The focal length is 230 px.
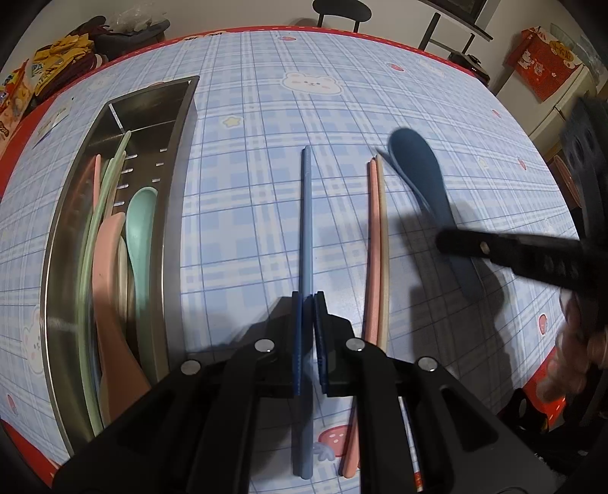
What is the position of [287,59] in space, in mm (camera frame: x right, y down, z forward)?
(-22, -242, 236)

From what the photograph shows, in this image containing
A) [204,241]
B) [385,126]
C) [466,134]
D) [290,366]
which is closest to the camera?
[290,366]

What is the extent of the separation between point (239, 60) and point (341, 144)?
19.7 centimetres

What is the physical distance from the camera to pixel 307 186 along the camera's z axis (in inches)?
6.15

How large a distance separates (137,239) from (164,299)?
0.056m

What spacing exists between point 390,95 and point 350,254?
221mm

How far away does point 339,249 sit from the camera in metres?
0.144

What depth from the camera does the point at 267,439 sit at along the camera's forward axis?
0.095 metres

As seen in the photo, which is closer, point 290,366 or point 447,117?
point 290,366

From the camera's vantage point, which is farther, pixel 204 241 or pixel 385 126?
pixel 385 126

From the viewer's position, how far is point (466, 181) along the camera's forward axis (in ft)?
0.632

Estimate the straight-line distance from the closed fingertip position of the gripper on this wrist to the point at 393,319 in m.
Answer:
0.056

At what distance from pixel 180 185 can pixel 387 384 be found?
147 mm

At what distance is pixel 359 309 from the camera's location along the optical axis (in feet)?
0.432

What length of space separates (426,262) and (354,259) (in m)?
0.056

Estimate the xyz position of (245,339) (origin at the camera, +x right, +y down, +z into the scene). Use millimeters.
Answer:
(-32, 52, 117)

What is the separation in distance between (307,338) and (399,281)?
70mm

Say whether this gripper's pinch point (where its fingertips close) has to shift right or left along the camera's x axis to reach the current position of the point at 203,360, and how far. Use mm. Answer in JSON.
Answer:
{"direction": "left", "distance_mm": 55}

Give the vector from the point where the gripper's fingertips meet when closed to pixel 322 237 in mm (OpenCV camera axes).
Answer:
(12, -39, 15)

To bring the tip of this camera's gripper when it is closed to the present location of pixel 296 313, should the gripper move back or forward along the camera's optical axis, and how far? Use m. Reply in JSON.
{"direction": "back", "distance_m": 0.030}

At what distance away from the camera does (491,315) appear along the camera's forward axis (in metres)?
0.141

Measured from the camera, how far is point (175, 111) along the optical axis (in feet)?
0.526

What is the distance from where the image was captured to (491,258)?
10.9 centimetres

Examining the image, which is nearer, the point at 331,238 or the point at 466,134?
the point at 331,238

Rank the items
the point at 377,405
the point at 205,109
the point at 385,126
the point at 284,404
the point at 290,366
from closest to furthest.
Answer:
the point at 377,405 < the point at 290,366 < the point at 284,404 < the point at 205,109 < the point at 385,126

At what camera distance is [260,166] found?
160 mm

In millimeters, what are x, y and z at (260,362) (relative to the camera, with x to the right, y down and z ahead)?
(-15, 40, 71)
